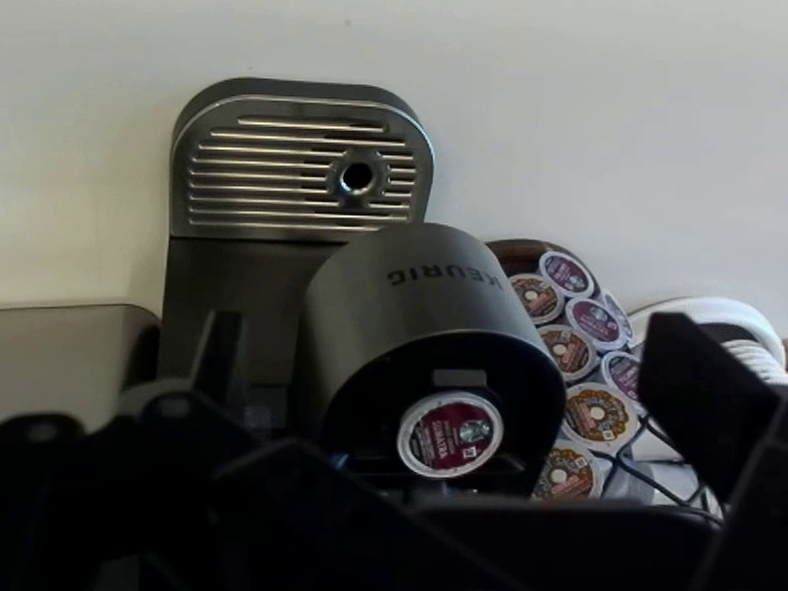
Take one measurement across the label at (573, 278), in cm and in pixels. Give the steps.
Real size ≈ 4.9 cm
Opposite edges: (544, 254), (591, 293)
Apparent size = sqrt((591 - 544)^2 + (293 - 254)^2) = 61 px
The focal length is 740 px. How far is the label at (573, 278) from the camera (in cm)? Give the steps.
Distance = focal length * real size / apparent size = 740 * 4.9 / 61 = 59.4 cm
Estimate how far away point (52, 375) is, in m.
0.570
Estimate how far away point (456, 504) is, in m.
0.099
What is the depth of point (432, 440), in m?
0.340
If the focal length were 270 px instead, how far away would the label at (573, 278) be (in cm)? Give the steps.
Distance = focal length * real size / apparent size = 270 * 4.9 / 61 = 21.7 cm
